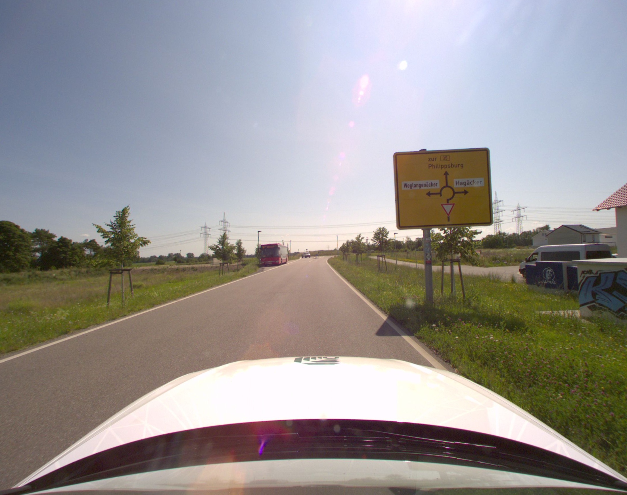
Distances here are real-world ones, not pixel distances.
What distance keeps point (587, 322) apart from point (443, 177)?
541cm

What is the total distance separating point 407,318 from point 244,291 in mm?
7358

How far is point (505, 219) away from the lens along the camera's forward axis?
27.8 feet

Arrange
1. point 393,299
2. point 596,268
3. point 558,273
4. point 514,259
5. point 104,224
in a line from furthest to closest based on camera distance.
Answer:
point 514,259 → point 558,273 → point 104,224 → point 596,268 → point 393,299

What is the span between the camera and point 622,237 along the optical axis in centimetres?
2087

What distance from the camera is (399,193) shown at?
8768 mm

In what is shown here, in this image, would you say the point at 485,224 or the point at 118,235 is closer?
the point at 485,224

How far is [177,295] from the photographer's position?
35.2ft

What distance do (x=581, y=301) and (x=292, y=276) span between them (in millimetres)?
14000

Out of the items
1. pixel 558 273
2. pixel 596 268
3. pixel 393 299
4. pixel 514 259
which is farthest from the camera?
pixel 514 259

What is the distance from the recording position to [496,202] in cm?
858

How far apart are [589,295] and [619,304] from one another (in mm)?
901

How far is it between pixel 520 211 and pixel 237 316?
849 cm

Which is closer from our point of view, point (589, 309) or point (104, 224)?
point (589, 309)

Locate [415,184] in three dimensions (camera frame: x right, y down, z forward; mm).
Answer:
(3252, -1956, 8789)

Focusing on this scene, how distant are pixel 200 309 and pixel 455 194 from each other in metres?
8.43

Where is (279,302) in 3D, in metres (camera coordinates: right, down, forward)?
(-1.04, 1.68, 8.42)

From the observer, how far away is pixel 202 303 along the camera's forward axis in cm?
863

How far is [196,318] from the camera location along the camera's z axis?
653cm

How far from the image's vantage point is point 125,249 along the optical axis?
36.0ft

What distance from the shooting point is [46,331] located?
19.2 ft

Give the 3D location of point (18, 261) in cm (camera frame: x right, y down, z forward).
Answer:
(-7124, 339, 6629)
